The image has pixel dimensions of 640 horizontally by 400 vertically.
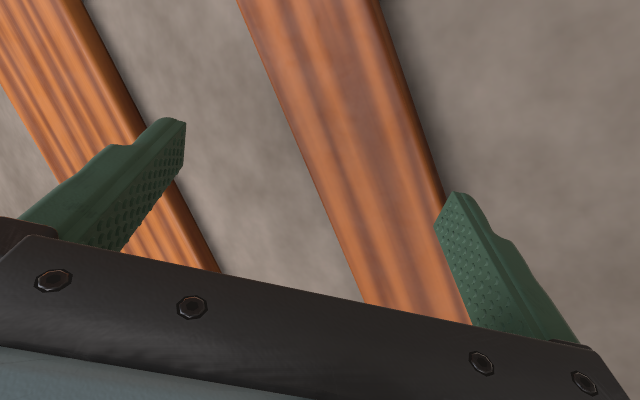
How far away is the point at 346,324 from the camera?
6.3 centimetres

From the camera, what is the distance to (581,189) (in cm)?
30.8

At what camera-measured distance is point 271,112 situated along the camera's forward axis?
433 millimetres

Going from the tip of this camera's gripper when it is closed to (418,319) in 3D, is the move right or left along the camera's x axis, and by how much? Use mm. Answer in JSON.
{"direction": "right", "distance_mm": 19}

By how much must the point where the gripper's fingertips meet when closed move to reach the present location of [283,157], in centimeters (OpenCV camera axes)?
(-4.5, -4.4, 29.9)

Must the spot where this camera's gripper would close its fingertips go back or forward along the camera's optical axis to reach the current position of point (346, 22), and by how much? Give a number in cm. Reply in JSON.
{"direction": "forward", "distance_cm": 16.6}

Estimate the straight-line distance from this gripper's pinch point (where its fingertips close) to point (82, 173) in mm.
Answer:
84

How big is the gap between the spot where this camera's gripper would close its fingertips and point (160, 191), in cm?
6.1

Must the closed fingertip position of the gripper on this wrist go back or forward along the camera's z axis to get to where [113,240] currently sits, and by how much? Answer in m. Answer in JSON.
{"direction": "back", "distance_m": 0.054}

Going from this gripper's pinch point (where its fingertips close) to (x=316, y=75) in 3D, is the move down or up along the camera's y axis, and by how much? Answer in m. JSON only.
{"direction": "up", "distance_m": 0.112}

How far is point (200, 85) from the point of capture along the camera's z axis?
0.47 meters

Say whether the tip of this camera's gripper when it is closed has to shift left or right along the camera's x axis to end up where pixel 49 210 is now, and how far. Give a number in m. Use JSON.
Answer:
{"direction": "left", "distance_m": 0.062}

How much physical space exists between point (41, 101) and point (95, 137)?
138mm

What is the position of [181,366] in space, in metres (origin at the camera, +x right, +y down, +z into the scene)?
(-0.019, 0.023, 0.049)

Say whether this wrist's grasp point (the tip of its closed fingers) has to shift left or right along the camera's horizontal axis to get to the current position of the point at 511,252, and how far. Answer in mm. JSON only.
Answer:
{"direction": "right", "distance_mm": 65}

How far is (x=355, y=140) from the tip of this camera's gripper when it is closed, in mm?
216

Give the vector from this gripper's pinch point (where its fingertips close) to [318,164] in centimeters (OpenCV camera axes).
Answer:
(-0.1, -2.9, 24.1)

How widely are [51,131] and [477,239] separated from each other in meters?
0.74

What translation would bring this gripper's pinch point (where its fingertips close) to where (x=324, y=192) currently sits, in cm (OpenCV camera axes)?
(0.5, 0.1, 25.2)

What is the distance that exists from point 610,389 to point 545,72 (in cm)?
28.8
